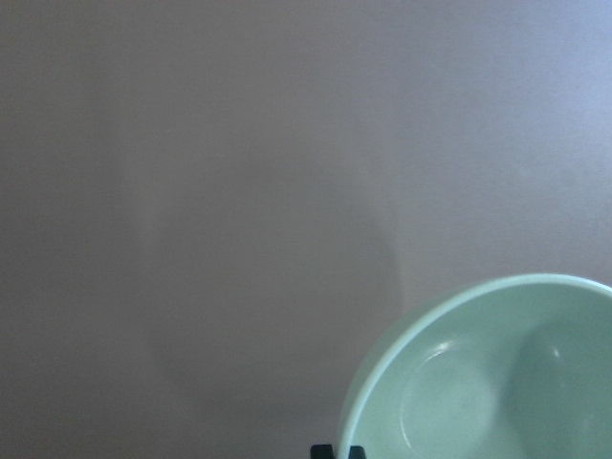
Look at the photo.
Q: the depth at the spot at (29, 328)?
A: 0.206 m
Q: the depth at the spot at (360, 155)?
A: 0.248 m
Q: the depth at the spot at (207, 291)?
A: 0.228 m
Q: the depth at the spot at (566, 352)?
A: 0.186 m
Q: the depth at the spot at (451, 29)?
A: 0.261 m
Q: the depth at the spot at (360, 99)?
A: 0.247 m
